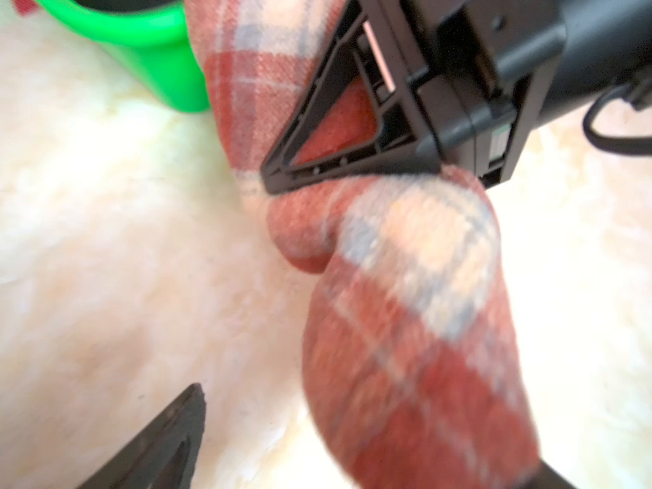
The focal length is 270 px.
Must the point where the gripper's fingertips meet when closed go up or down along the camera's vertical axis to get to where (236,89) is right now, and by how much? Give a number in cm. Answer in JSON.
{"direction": "up", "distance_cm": 10.8}

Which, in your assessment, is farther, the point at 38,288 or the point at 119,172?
the point at 119,172

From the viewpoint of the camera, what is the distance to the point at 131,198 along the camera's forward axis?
220 mm

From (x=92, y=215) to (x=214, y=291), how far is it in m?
0.116

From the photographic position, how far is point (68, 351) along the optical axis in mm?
180

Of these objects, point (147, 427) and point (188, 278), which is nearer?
point (147, 427)

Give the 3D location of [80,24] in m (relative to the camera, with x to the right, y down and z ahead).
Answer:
(-0.138, -0.116, 0.152)

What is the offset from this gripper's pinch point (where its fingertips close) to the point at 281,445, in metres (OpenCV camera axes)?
(-0.028, 0.066, 0.073)

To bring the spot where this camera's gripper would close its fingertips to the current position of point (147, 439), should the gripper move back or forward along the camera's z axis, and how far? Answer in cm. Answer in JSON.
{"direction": "back", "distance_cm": 2.6}

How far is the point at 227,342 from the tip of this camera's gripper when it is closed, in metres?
0.114

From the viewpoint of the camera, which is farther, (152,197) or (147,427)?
(152,197)

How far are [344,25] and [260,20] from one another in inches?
1.26

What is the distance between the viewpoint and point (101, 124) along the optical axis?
243 millimetres

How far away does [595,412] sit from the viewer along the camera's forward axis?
0.186 m

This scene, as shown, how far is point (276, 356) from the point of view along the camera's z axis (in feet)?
0.611

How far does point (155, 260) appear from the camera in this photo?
20.4 cm

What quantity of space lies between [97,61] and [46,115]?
0.071 metres

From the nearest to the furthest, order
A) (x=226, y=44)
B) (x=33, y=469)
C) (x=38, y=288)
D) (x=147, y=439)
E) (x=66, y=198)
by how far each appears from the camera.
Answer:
(x=147, y=439), (x=226, y=44), (x=33, y=469), (x=38, y=288), (x=66, y=198)

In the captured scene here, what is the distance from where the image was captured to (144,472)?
0.065 metres

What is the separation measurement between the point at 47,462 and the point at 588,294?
1.245 ft

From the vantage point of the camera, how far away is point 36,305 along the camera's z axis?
0.621 feet

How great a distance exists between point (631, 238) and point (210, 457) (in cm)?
36.0

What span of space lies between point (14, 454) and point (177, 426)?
0.175m

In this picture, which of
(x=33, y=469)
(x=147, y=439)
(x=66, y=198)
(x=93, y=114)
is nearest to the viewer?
(x=147, y=439)

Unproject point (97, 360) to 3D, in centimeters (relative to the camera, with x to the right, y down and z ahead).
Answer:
(-14.9, 7.1, 18.0)

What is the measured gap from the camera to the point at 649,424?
185 millimetres

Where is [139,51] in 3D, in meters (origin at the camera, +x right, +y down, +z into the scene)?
(-0.120, -0.116, 0.173)
